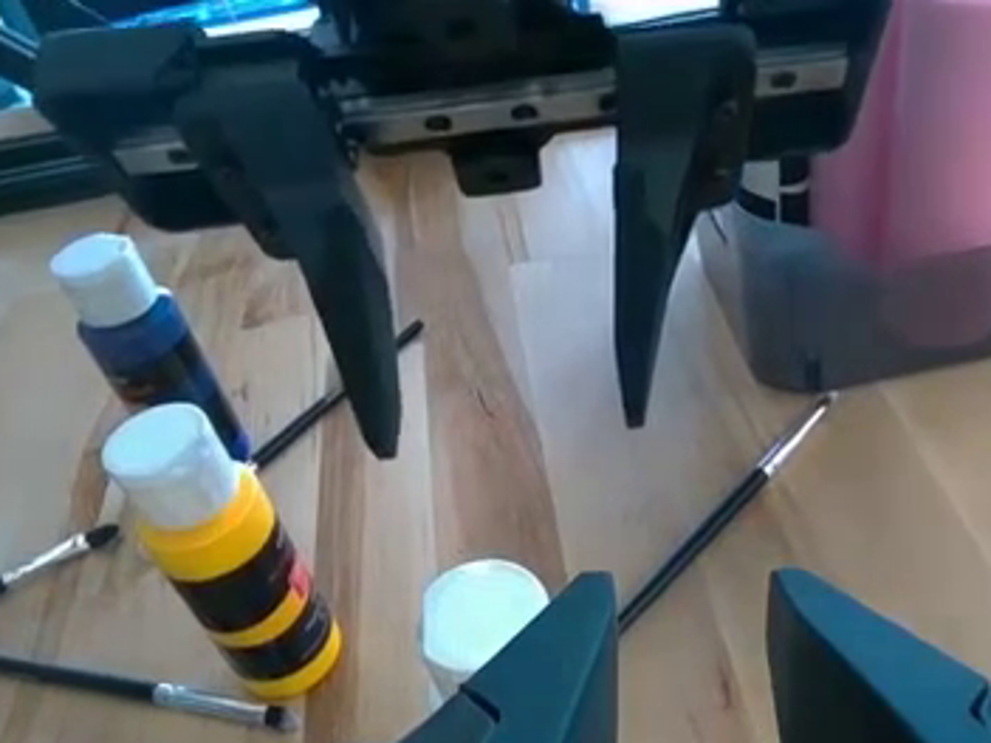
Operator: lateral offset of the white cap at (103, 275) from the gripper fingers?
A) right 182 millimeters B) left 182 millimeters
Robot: B) left 182 millimeters
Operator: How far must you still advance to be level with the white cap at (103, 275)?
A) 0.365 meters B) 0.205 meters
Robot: B) 0.205 meters
